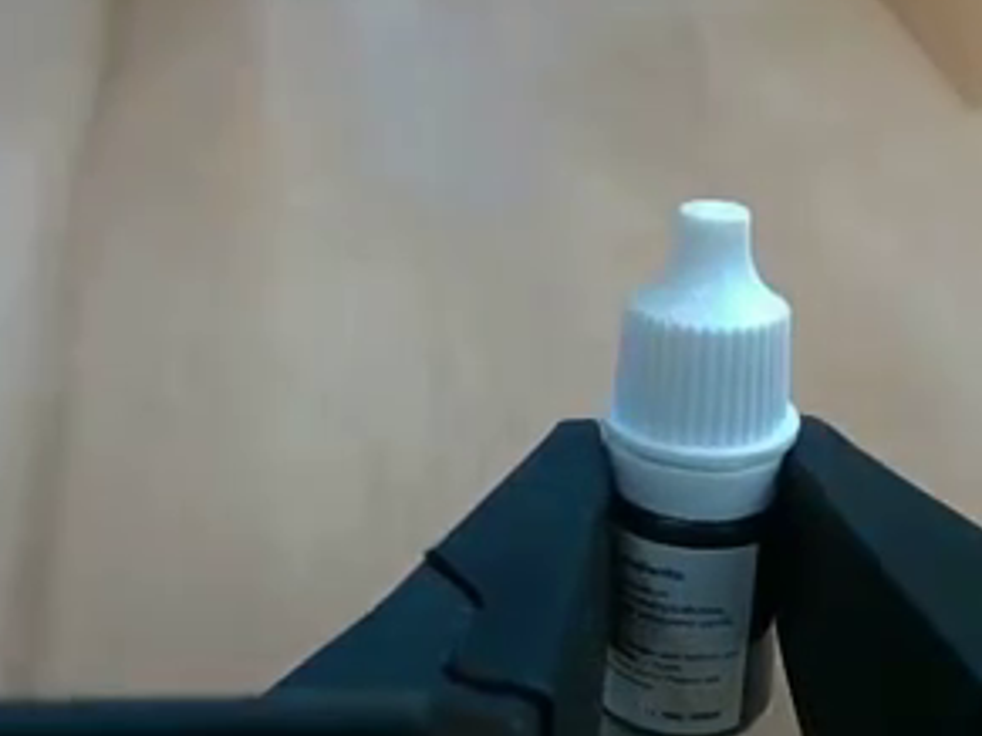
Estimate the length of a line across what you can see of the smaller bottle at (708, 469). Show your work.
True size: about 1.4 cm
Endpoints: (612, 469), (777, 469)
Size in the image = 777 - 612 = 165 px
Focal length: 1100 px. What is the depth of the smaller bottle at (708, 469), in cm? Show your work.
Distance from the camera = focal length * true size / size in the image = 1100 * 1.4 / 165 = 9.3 cm
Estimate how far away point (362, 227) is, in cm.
17.2
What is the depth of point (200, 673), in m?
0.12
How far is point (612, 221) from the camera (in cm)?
16.5
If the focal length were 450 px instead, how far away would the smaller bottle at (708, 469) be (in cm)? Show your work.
Distance from the camera = focal length * true size / size in the image = 450 * 1.4 / 165 = 3.8 cm
